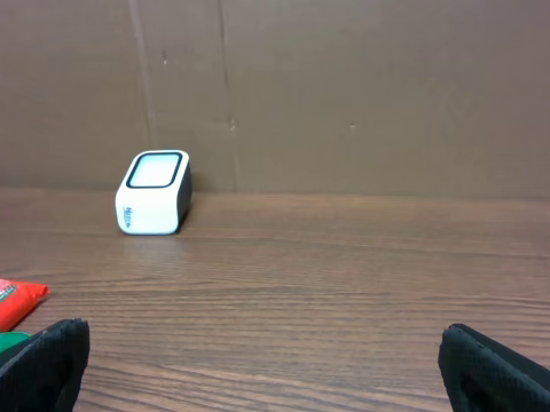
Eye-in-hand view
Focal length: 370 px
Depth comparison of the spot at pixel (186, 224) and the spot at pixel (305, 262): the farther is the spot at pixel (186, 224).
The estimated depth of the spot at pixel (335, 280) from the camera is 41.4 cm.
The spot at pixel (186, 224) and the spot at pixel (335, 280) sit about 24.5 cm from each other.
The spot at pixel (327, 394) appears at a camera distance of 28.7 cm.
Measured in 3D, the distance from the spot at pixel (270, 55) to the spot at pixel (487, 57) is 29.7 cm.
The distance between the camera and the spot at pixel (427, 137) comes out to 56.0 cm.
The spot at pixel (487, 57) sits 50.5 cm from the camera.
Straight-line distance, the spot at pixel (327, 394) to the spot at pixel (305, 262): 17.9 cm.
